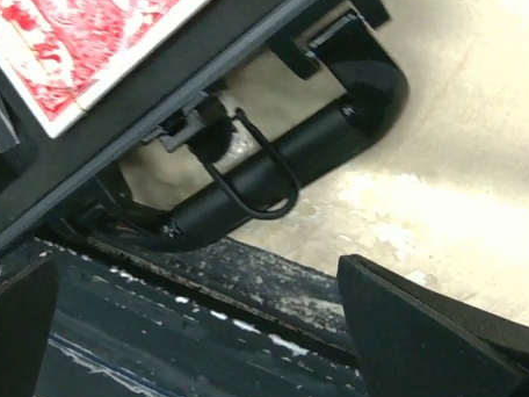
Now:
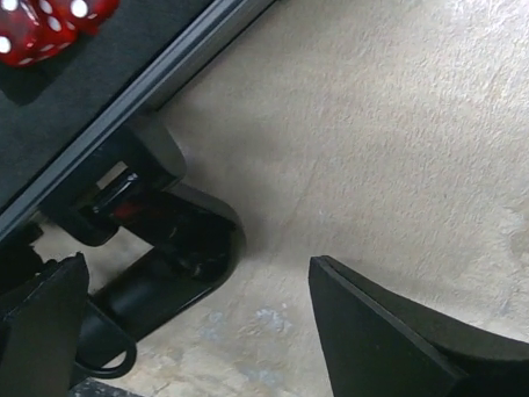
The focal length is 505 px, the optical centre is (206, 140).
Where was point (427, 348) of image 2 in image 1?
on the gripper
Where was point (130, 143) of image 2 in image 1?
out of view
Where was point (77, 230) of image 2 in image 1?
[294, 62]
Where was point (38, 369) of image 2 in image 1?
on the gripper
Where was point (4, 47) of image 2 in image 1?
out of view
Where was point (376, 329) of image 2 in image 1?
on the gripper
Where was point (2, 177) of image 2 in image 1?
[241, 12]
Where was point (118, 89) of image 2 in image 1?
out of view
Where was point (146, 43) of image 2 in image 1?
out of view
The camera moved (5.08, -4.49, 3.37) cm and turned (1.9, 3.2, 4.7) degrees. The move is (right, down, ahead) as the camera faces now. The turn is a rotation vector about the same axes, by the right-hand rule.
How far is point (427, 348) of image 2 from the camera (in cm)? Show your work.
Match in image 1: it moves with the camera, so can't triangulate
Depth by eye: about 7.2 cm
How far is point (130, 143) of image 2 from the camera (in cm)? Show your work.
Match in image 1: out of view, so can't triangulate
Depth by eye: about 11.8 cm
